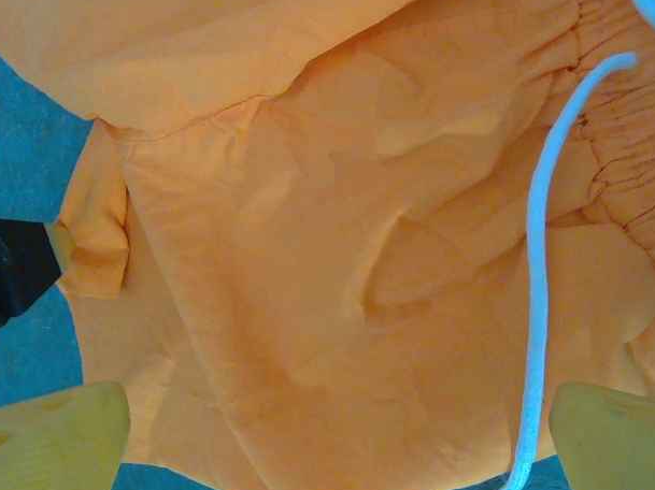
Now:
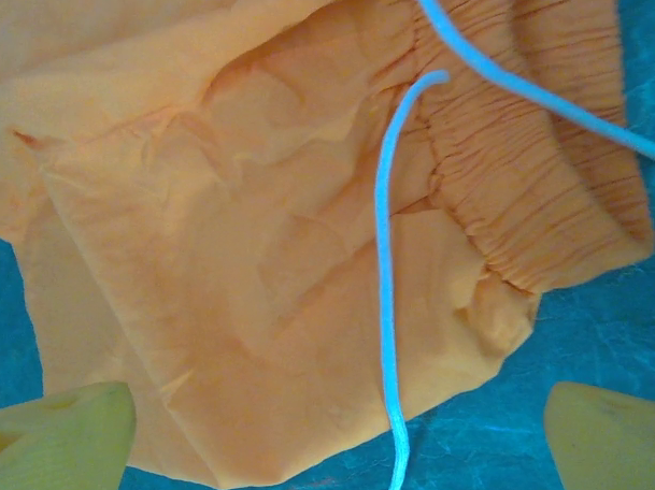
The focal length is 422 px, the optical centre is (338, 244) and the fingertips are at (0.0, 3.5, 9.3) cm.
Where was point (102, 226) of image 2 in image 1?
[176, 222]
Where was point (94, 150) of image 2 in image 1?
[173, 143]
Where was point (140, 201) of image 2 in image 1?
[219, 198]
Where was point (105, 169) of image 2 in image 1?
[185, 163]
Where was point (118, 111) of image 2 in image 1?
[201, 101]
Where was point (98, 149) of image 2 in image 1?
[178, 142]
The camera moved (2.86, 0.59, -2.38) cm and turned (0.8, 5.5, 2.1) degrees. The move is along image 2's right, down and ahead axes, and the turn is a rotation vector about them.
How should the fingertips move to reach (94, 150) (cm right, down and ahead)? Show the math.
In image 1: (173, 143)
Lens distortion: small, but the parallax is too slight for a reliable depth
Estimated depth ≈ 24.2 cm
Right of the camera ≈ -14.2 cm
Down from the camera ≈ -5.4 cm
From the fingertips = (right, down, depth) - fingertips = (-14.2, -5.4, 24.2) - (0.0, 3.5, 9.3) = (-14.2, -8.9, 14.9) cm
Between the fingers? no
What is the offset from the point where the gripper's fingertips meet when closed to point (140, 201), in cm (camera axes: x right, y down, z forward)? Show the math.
In image 1: (219, 198)
Lens distortion: small
Without the rotation = (219, 198) rotated by (-0.8, -5.5, -2.1) degrees = (173, 208)
Shift in x = 173 - 140 = 33 px
Pixels from centre = 173 - 338 = -165 px
Depth = (focal length * move right - pixels from centre * move ahead) / shift = (422 * 2.86 - (-165) * (-2.38)) / 33 = (1206.92 - 392.7) / 33 = 814.22 / 33 = 24.7 cm
Right of the camera ≈ -11.8 cm
Down from the camera ≈ -2.6 cm
From the fingertips = (right, down, depth) - fingertips = (-11.8, -2.6, 24.7) - (0.0, 3.5, 9.3) = (-11.8, -6.1, 15.4) cm
Between the fingers? no
